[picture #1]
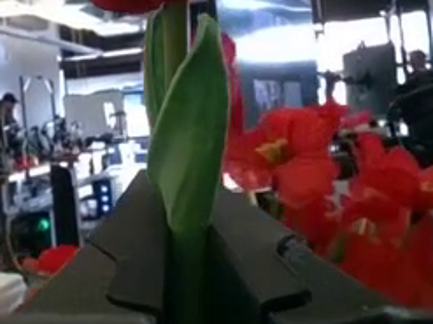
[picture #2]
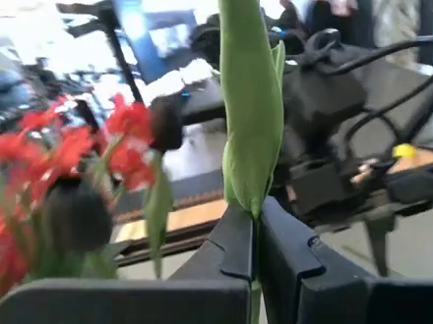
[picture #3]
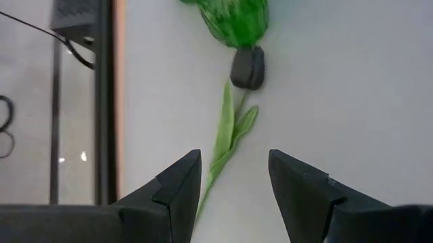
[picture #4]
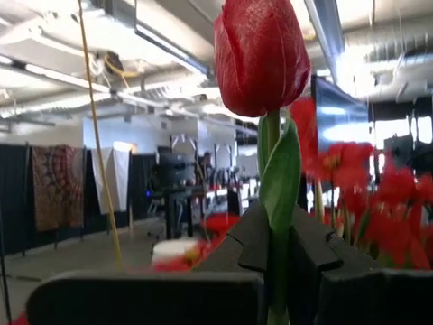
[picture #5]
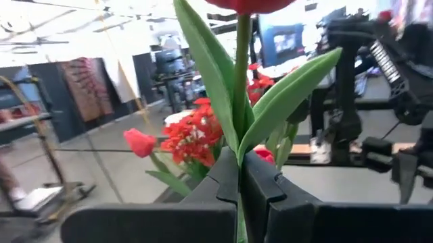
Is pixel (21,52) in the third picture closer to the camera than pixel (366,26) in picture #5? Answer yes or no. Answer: No.
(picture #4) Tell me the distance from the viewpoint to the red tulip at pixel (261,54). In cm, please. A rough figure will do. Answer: 8
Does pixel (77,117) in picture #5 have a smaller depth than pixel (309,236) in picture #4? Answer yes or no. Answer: No.
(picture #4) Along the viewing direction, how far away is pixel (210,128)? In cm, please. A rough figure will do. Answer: 531
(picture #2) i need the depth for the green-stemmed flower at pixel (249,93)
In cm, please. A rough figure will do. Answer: 9
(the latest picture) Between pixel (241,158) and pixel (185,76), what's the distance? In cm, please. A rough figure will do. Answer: 406
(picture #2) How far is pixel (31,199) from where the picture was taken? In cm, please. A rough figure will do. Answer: 22
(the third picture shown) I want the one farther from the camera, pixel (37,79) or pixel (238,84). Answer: pixel (37,79)
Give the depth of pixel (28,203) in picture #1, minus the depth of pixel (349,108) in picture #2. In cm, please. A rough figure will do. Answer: 350
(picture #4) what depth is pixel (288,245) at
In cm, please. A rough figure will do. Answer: 8
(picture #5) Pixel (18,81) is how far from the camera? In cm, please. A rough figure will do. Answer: 205
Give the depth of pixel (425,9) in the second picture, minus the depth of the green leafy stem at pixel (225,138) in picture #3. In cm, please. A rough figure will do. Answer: 289
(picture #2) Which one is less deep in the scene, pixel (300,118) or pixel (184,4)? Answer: pixel (300,118)
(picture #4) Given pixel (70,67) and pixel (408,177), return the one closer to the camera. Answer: pixel (408,177)
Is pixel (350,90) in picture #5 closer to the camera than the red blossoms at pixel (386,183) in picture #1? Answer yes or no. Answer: No.
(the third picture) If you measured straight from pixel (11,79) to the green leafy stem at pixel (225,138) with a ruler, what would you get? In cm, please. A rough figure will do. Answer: 227
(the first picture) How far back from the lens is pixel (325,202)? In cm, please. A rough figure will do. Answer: 17
